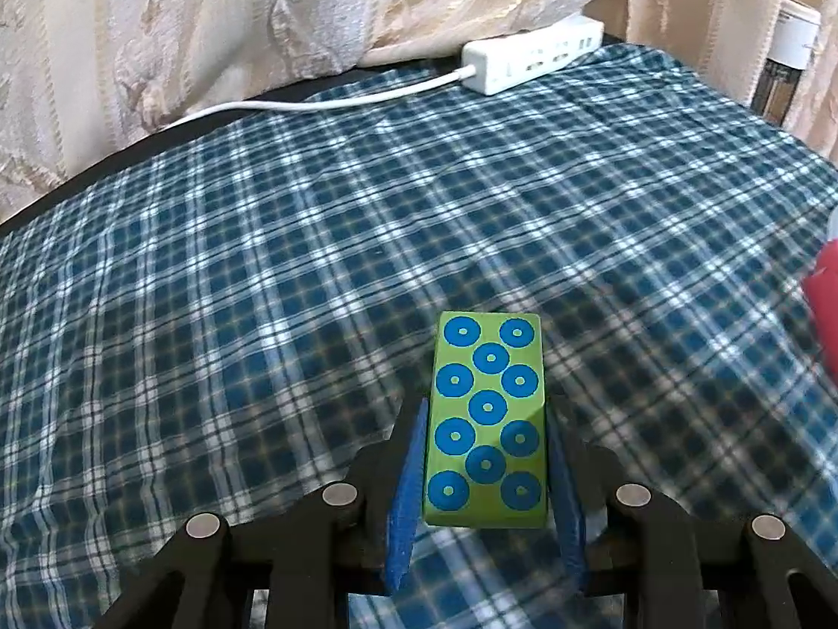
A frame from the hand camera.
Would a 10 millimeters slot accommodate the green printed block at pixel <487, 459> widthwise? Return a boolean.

false

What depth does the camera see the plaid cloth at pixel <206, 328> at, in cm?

about 20.5 centimeters

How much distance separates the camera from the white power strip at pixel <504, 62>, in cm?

about 36.5 centimeters

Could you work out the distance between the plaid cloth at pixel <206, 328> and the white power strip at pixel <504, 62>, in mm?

about 313 millimeters

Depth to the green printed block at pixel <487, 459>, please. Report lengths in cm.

about 10.8 centimeters

